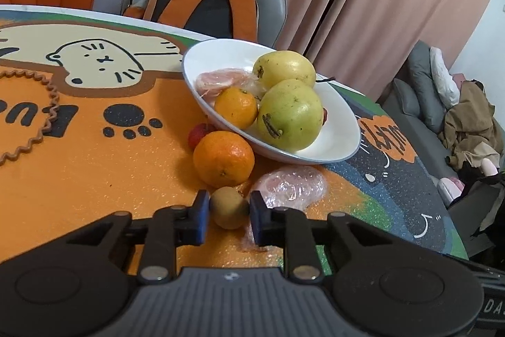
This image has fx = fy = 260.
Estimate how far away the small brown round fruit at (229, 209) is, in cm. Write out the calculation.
Real size ≈ 2.6 cm
Opposite edges: (229, 187), (229, 230)
Apparent size = 230 - 187 = 43 px
Depth = focal length * real size / apparent size = 260 * 2.6 / 43 = 15.7 cm
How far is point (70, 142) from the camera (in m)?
0.173
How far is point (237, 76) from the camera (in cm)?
24.6
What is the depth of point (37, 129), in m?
0.168
